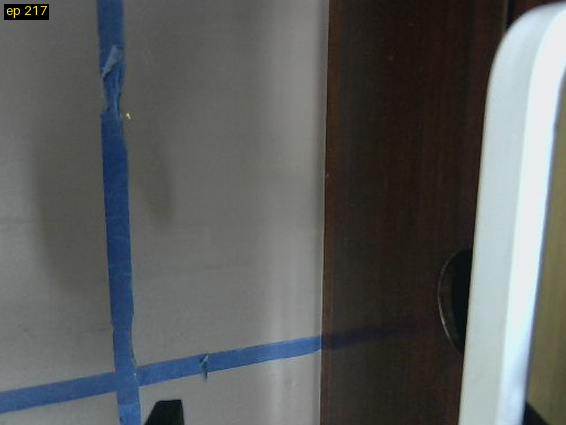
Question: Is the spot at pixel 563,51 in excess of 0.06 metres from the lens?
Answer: Yes.

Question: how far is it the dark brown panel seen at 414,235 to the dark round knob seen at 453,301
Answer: Looks like 0.030 metres.

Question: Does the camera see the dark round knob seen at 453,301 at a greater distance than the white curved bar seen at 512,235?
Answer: Yes.

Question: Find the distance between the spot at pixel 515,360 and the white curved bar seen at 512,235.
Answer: About 0.029 metres.

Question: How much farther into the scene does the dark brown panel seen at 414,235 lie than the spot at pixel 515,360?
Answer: About 0.077 metres further away.

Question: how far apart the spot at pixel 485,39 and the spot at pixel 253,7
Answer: Looks like 0.119 metres.

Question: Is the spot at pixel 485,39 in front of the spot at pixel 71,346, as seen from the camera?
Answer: Yes.

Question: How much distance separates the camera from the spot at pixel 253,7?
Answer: I'd estimate 0.235 metres.

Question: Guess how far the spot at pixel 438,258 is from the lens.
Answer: It's roughly 0.178 metres from the lens.

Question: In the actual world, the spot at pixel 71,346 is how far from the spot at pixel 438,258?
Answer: Best guess: 0.164 metres.

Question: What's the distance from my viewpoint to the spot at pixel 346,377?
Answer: Estimated at 0.254 metres.

